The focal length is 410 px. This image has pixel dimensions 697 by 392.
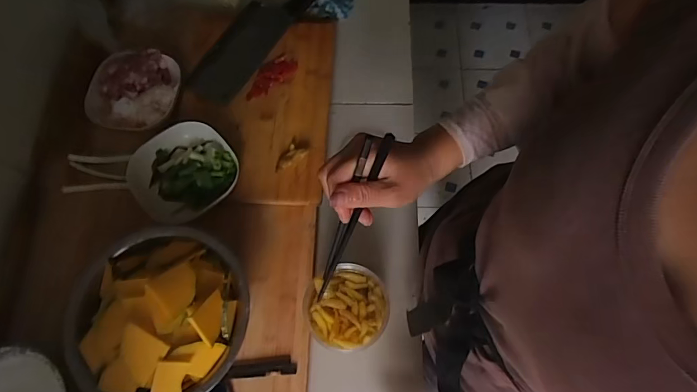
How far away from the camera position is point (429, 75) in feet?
5.567

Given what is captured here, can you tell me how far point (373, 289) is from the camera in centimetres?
51.6

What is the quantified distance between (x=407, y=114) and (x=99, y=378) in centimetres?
56.0

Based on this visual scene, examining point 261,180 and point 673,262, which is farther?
point 261,180

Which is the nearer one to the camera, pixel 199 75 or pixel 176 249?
pixel 176 249

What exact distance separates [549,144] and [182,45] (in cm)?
67.3

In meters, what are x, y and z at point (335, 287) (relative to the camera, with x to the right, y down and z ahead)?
(-0.016, 0.115, 0.517)

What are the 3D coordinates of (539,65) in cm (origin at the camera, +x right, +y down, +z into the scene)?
(18.2, -12.5, 39.4)

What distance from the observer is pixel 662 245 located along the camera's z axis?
0.203 meters

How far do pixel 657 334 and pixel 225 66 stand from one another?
657mm

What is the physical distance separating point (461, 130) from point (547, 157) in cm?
12.6

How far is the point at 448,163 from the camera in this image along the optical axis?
0.397 meters

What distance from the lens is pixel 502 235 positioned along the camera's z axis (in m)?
0.318

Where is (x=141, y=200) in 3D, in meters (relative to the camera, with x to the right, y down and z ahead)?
(-0.297, 0.006, 0.590)

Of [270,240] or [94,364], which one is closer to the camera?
[94,364]

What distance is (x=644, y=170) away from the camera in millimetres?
212

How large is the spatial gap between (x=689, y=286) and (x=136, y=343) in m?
0.467

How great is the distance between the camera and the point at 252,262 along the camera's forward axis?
0.587 metres

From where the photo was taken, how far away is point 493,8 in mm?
1797

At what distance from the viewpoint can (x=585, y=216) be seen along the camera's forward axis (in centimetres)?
24.2

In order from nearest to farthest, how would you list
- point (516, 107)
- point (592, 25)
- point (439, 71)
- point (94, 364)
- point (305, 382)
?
1. point (592, 25)
2. point (516, 107)
3. point (94, 364)
4. point (305, 382)
5. point (439, 71)

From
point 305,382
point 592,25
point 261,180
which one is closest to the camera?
point 592,25

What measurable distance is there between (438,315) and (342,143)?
35.6 centimetres
